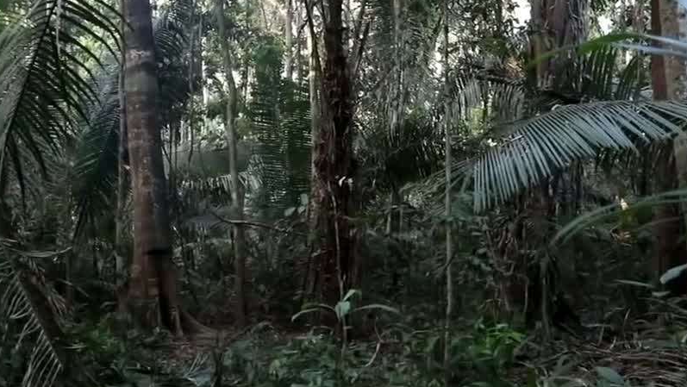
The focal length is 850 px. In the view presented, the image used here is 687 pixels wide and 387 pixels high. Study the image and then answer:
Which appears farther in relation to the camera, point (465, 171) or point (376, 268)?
point (376, 268)

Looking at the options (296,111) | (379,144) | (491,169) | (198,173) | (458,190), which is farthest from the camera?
(198,173)

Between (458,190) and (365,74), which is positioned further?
(365,74)

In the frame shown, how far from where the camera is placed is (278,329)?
8.27 meters

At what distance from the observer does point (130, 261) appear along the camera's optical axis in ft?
30.3

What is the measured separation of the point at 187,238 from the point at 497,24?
16.8 feet

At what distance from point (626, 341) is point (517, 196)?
116cm

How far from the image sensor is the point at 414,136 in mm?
7472

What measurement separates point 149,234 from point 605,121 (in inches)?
186

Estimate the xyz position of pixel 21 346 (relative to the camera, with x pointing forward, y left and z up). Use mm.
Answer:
(4576, 1785, -846)

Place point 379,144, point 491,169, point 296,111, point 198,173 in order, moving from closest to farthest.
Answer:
point 491,169 → point 379,144 → point 296,111 → point 198,173

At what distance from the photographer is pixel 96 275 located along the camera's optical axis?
9.66 meters

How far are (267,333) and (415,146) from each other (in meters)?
2.10

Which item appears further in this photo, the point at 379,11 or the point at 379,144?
the point at 379,11

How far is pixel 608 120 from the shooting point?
4.45 m

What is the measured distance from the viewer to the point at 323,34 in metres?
6.93

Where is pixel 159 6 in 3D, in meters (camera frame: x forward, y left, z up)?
(14.22, 3.09, 3.13)

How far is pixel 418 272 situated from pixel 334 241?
1.57 metres

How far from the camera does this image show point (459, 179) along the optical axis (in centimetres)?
486

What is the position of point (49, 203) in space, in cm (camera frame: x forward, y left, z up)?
(884, 312, -11)

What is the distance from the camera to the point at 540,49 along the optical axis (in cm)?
637

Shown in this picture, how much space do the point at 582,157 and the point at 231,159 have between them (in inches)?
268

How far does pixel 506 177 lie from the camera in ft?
14.5
